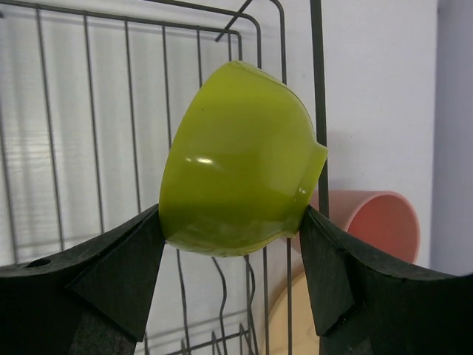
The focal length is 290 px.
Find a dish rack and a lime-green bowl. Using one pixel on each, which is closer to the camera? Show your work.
Dish rack: at (248, 336), depth ≈ 32.2 cm
Lime-green bowl: at (247, 158), depth ≈ 11.5 cm
Depths: 11.5 < 32.2
Closer: lime-green bowl
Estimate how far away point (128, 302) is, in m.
0.10
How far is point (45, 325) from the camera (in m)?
0.06
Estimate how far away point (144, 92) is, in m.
0.26
